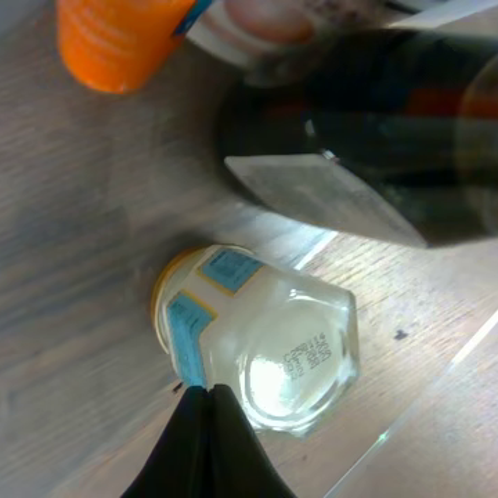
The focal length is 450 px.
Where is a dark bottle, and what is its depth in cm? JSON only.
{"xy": [379, 150], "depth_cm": 7.8}
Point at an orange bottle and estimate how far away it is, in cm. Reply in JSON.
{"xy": [121, 35], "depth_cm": 9.7}
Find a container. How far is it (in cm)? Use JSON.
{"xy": [253, 323], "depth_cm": 10.6}
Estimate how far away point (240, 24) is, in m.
0.109
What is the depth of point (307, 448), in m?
0.182
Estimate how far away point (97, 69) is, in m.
0.114
